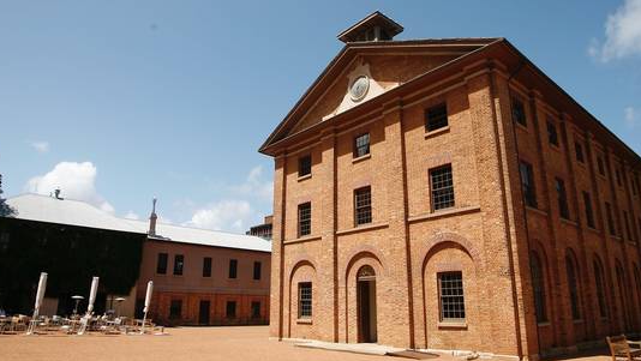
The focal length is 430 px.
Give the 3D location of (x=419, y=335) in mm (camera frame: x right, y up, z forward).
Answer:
(3692, -5732, 15769)

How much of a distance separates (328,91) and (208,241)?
22.7 metres

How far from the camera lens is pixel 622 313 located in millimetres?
20255

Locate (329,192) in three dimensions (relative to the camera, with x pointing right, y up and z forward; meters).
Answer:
(0.47, -0.58, 21.01)

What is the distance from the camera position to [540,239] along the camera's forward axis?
15.5 meters

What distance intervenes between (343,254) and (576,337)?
32.2 feet

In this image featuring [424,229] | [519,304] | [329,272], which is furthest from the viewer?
[329,272]

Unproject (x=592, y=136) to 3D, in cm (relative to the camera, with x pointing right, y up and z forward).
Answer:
(1483, 243, 2270)

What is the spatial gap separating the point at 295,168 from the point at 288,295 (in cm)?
690

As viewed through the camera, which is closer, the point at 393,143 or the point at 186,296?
the point at 393,143

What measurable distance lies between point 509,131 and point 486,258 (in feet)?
15.4

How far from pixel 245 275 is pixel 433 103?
28.1 meters

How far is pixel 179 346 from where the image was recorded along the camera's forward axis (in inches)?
703

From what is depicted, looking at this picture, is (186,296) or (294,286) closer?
(294,286)

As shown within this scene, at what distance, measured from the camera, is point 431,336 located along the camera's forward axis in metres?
15.4

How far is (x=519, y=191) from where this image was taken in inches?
580

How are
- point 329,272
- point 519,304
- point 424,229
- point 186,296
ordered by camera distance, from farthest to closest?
point 186,296 → point 329,272 → point 424,229 → point 519,304

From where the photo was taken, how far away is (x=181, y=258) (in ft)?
122

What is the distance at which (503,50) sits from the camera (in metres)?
15.6

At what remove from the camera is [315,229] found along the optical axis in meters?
21.7

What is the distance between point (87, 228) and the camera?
33.0 meters

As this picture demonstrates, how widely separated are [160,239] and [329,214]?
21.8m

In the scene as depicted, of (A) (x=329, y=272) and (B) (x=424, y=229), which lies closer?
(B) (x=424, y=229)
